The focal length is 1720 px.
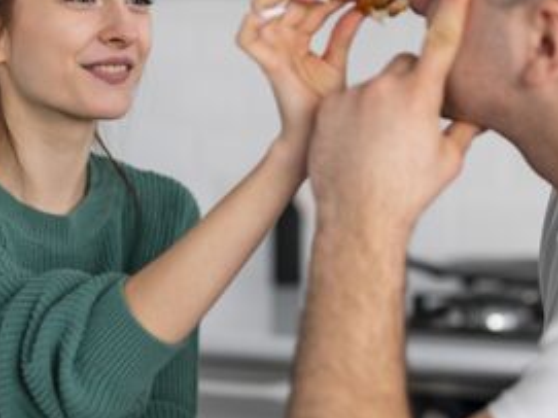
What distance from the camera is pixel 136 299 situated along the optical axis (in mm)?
1585

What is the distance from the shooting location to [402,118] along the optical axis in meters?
1.42

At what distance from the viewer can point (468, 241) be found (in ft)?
11.3

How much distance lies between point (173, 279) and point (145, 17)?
0.40m

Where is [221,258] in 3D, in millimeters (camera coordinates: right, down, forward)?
(-52, 45, 1563)

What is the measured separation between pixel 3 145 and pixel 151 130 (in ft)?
5.87

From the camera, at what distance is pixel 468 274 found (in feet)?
10.3

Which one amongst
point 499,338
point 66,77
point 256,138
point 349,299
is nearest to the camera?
point 349,299

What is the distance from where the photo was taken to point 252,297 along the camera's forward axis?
11.0 ft

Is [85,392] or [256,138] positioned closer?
[85,392]

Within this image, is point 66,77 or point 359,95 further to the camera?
point 66,77

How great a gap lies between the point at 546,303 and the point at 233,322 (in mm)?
1394

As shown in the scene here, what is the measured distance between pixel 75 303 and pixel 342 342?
0.34m

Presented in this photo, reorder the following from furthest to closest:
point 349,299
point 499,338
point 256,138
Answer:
point 256,138
point 499,338
point 349,299

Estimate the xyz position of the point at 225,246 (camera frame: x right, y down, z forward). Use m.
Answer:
(-0.05, 0.03, 1.56)

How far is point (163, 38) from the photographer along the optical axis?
365 cm

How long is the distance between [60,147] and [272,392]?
1.13 metres

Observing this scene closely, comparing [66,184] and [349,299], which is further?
[66,184]

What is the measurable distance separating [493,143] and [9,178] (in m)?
1.69

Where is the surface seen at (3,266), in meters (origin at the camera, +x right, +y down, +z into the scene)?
(-0.27, 0.06, 1.69)

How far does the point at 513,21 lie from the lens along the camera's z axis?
1450 mm

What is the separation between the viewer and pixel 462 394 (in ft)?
9.25

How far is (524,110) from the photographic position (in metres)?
1.51
